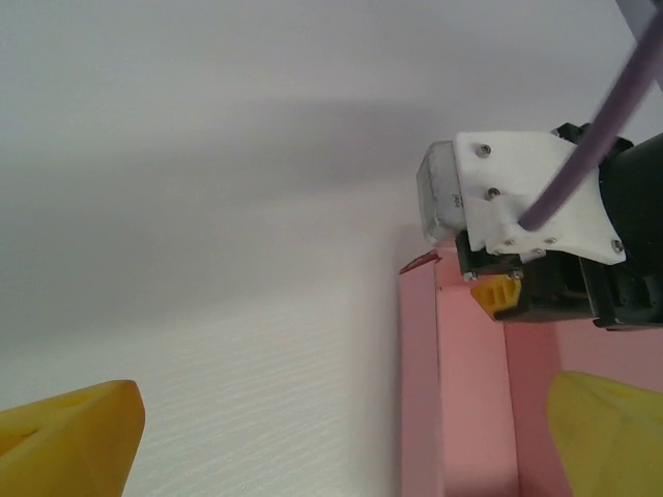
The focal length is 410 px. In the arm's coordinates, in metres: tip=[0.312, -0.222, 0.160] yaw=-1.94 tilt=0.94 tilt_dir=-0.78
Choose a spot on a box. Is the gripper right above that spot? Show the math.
Box: at (466, 393)
Where the gripper would land: (206, 404)
Gap right in the image ~ 0.174 m
Gap up in the image ~ 0.007 m
Image right, in the arm's axes = (cos(yaw), sin(yaw)) = (cos(-1.94), sin(-1.94)) = (-0.361, -0.933)
Image up, in the arm's axes = (-sin(yaw), cos(yaw)) = (0.933, -0.361)
Move = gap right * image right + gap up * image up = 0.174 * (-0.361, -0.933) + 0.007 * (0.933, -0.361) = (-0.056, -0.165) m
New position = tip + move = (0.312, -0.222) + (-0.056, -0.165) = (0.256, -0.387) m
Length of the move = sqrt((-0.056)**2 + (-0.165)**2) = 0.174 m
Lined up (within 0.02 m)? 0.174 >= 0.02, so no
